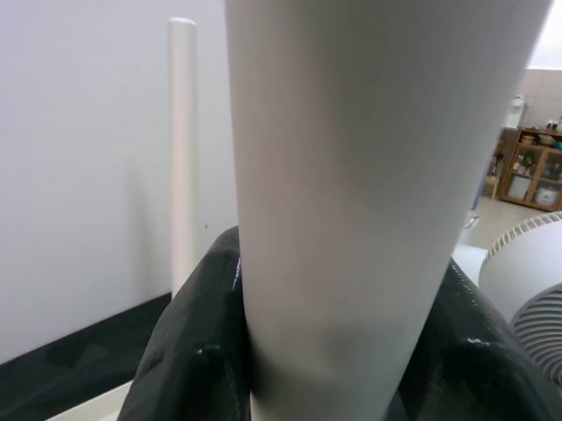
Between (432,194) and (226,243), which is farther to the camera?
(226,243)

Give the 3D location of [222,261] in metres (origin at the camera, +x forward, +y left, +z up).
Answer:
(0.069, 0.012, -0.010)

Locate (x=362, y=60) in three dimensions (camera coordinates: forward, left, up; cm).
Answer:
(4.5, -1.0, 1.9)

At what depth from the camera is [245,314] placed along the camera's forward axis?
0.063 m

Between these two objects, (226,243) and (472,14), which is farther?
(226,243)

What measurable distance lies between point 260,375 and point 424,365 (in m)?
0.029

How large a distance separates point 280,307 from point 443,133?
3.5cm

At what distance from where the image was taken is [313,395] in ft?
0.200

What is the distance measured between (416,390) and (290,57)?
60 millimetres

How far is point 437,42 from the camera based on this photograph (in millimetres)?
44

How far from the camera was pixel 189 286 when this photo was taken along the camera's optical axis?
6.5 cm

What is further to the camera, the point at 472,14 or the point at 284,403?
the point at 284,403

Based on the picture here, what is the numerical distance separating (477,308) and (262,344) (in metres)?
0.038

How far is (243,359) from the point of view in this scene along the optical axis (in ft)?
0.198

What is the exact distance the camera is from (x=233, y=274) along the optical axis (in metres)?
0.067

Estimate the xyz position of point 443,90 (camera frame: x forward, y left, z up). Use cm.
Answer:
(4.7, -2.1, 1.6)

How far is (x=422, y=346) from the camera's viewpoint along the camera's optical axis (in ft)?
0.198

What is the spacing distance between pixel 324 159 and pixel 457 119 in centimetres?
1.9

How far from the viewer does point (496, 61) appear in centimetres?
4.6

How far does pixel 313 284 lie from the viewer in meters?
0.053
